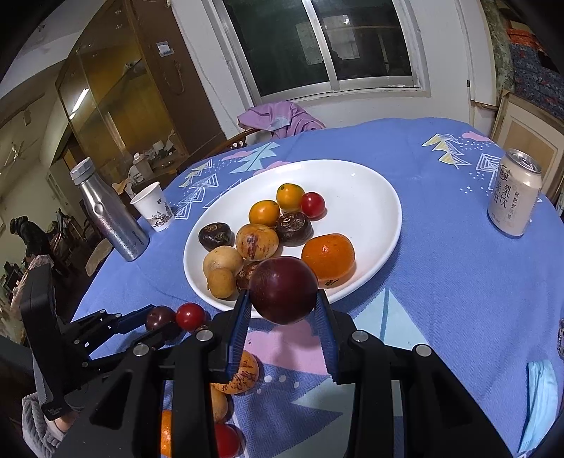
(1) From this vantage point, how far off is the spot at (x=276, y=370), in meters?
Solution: about 0.155 meters
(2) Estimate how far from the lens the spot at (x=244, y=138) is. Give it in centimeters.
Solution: about 111.2 centimeters
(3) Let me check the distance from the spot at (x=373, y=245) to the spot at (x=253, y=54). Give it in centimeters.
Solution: about 153.7 centimeters
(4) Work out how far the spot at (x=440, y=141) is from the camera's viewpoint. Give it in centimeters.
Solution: about 31.1 centimeters
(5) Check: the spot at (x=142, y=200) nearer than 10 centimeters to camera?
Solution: no
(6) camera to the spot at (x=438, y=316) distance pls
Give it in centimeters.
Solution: about 14.0 centimeters
